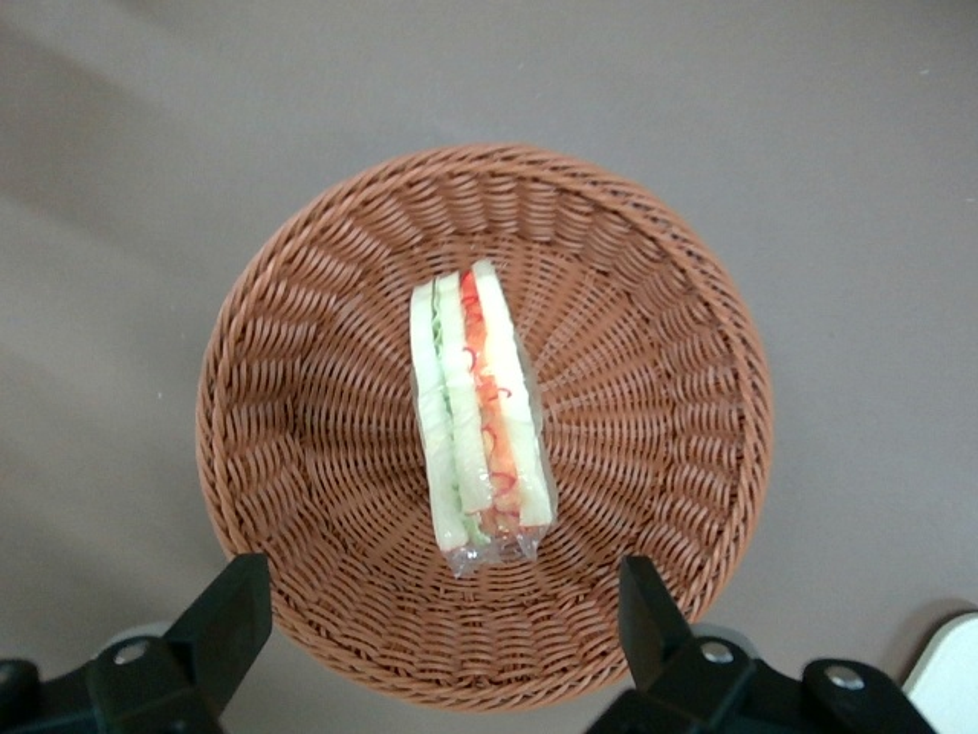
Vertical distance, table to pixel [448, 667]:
4.4 cm
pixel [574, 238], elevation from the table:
2.4 cm
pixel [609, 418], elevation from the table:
2.0 cm
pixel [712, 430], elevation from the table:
3.9 cm
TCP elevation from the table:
19.2 cm
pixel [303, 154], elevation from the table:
0.0 cm
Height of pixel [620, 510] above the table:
1.6 cm
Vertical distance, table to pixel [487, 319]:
6.8 cm
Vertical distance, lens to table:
35.0 cm
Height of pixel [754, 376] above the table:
6.0 cm
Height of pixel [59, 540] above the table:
0.0 cm
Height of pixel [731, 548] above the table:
5.9 cm
